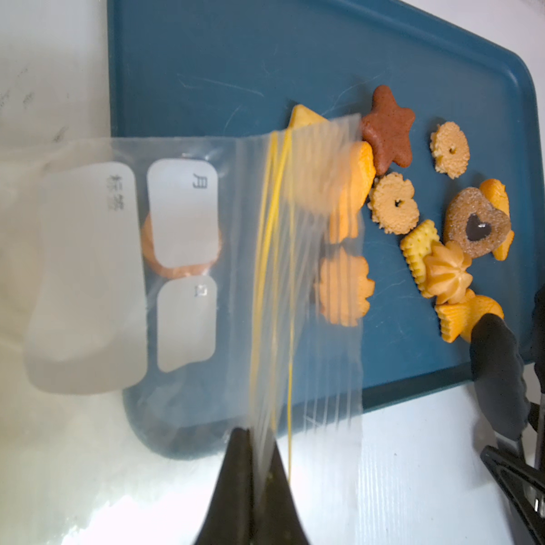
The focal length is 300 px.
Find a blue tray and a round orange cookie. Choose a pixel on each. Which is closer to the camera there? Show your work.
Blue tray: at (213, 65), depth ≈ 17.1 cm
Round orange cookie: at (392, 205), depth ≈ 20.9 cm
Comparison: 17.1 < 20.9
Answer: blue tray
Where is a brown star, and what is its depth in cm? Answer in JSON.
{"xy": [386, 126], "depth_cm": 19.7}
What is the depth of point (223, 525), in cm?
6.1
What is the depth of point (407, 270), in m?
0.22
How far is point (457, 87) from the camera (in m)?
0.26
